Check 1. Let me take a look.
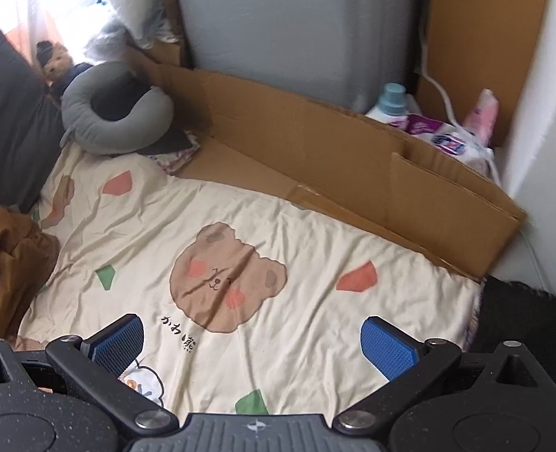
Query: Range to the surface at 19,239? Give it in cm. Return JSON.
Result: {"value_cm": 60.2}
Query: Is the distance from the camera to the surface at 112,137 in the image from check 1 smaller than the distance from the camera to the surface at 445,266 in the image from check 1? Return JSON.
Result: {"value": false}
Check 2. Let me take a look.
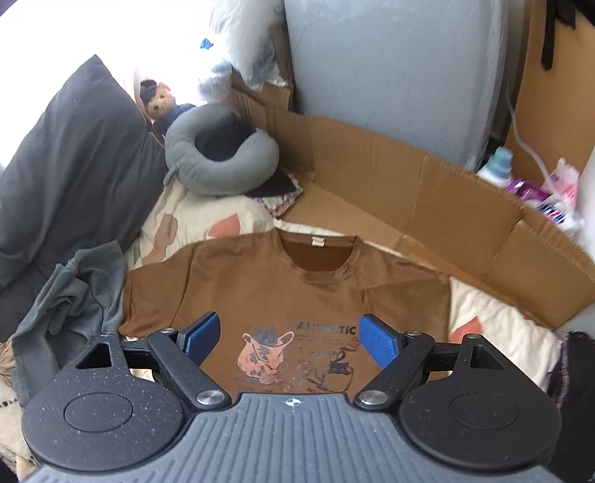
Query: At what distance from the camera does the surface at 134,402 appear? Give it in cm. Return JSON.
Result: {"value_cm": 4.9}
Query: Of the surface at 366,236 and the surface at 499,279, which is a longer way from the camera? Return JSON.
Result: {"value": "surface at 366,236"}
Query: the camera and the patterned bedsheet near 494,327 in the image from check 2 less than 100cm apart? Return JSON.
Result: {"value": true}
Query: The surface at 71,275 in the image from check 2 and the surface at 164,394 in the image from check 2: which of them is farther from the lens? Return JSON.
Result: {"value": "surface at 71,275 in the image from check 2"}
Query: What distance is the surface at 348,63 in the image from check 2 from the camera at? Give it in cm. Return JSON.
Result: {"value_cm": 46.5}
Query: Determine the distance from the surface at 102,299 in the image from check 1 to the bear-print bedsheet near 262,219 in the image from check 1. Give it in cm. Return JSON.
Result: {"value_cm": 36.9}
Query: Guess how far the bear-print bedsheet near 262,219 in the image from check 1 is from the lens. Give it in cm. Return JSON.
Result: {"value_cm": 71.6}
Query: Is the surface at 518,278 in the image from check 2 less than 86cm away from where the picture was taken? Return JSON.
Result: {"value": true}
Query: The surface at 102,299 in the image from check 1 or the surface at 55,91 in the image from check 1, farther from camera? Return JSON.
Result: {"value": "surface at 55,91 in the image from check 1"}
